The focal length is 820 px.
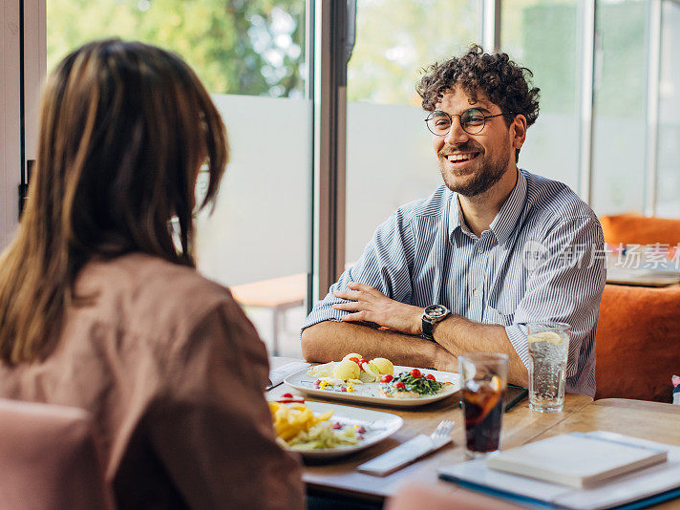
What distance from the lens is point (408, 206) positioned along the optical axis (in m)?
2.29

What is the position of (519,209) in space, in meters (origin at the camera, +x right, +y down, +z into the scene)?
(0.46, -0.12, 2.09)

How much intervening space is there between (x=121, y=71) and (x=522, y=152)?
405 centimetres

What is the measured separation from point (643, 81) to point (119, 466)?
699 cm

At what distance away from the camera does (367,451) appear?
1.23 metres

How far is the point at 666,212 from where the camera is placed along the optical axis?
756cm

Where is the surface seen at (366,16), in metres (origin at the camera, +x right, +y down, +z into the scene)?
(0.11, -1.00, 3.42)

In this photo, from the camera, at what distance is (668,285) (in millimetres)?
3380

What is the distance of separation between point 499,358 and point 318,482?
322 mm

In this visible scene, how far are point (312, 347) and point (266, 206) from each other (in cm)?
109

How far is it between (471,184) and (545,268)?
0.32 m

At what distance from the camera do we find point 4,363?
99 cm

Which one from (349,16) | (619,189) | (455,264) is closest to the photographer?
(455,264)

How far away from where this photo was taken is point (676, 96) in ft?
25.3

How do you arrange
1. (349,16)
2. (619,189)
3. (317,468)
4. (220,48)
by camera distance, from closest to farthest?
(317,468)
(349,16)
(619,189)
(220,48)

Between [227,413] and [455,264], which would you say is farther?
[455,264]

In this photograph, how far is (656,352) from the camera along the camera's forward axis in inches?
93.4

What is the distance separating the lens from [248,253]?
2872 millimetres

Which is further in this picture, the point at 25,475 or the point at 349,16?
the point at 349,16

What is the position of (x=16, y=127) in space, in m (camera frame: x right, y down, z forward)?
(-0.81, -0.32, 2.05)

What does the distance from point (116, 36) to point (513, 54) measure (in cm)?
400

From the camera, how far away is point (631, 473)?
3.59 feet
